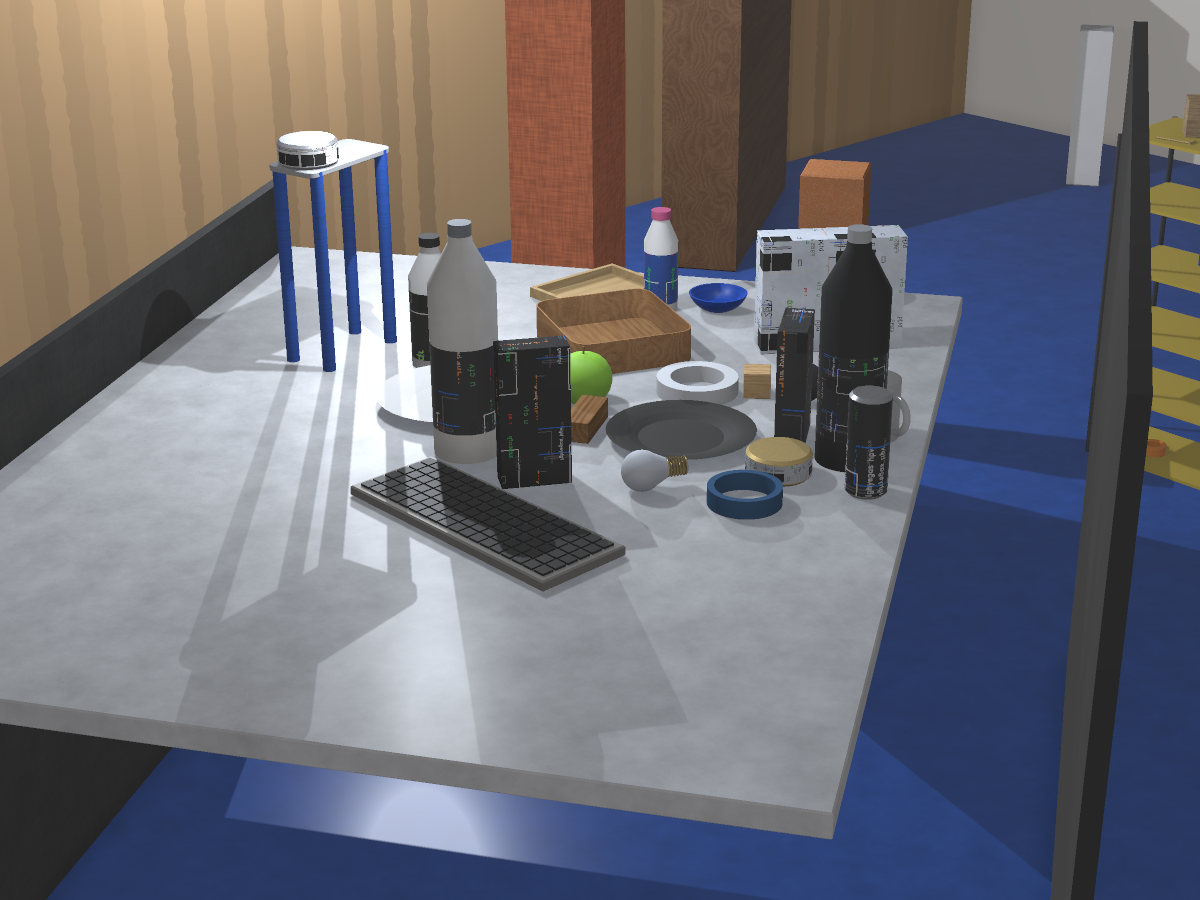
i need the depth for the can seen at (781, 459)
about 8.0 feet

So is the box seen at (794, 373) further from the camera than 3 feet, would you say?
yep

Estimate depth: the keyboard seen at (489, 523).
about 7.6 feet

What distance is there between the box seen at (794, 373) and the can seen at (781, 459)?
about 0.4 feet

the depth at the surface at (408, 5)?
about 16.4 feet

